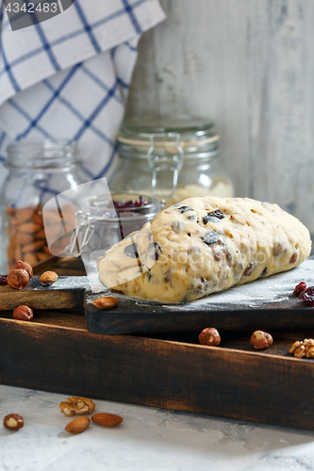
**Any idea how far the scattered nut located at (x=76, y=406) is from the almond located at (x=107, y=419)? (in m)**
0.028

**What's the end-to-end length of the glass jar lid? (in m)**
0.107

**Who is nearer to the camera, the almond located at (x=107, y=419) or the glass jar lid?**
almond

